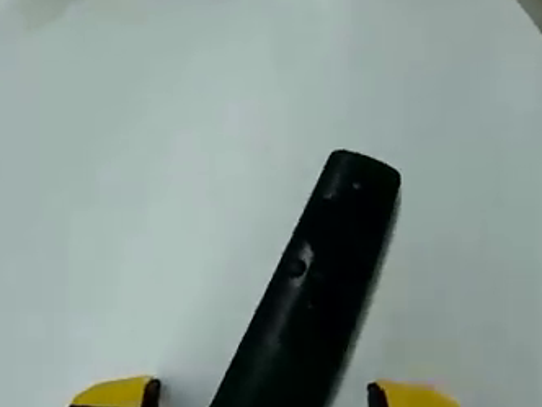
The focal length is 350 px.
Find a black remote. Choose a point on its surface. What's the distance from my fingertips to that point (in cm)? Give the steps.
Where the fingertips would meet: pixel (262, 344), depth ≈ 12.4 cm
Black remote: pixel (278, 381), depth ≈ 11.2 cm
Ahead = object depth − fingertip depth = 11.2 − 12.4 = -1.2 cm
Right of the fingertips ≈ 0.6 cm
Down from the fingertips ≈ 1.0 cm
Straight-line distance = √(ahead² + right² + down²) = √((-1.2)² + 0.6² + 1.0²) = 1.7 cm
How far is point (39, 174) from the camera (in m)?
0.176
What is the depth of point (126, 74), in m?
0.220
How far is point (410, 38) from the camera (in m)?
0.248
